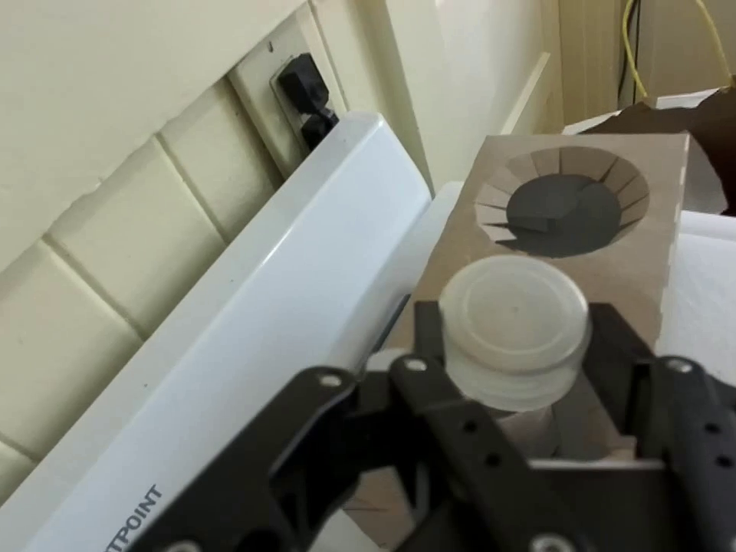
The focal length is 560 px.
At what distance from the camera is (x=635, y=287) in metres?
0.227

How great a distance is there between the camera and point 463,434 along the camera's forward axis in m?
0.093

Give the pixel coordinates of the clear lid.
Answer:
[515, 311]

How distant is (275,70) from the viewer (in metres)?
0.388

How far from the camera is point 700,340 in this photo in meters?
0.286

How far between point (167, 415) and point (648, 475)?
0.258m

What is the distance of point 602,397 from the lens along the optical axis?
146mm

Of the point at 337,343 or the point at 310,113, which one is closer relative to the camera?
the point at 337,343

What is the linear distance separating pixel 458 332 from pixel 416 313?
16 millimetres

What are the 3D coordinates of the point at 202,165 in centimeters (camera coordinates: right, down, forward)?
(-10.4, -7.0, 36.5)

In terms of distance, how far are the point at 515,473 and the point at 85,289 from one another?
288 mm

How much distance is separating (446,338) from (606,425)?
84mm

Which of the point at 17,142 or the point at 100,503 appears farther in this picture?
the point at 100,503

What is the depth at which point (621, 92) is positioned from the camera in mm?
1565

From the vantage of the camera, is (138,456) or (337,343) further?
(337,343)

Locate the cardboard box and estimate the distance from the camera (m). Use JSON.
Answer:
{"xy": [626, 277], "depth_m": 0.232}

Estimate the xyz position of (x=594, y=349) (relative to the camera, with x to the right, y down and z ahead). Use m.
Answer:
(0.063, 0.020, 0.152)

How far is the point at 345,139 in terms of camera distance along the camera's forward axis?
404 mm

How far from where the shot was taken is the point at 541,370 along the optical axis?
0.493 ft
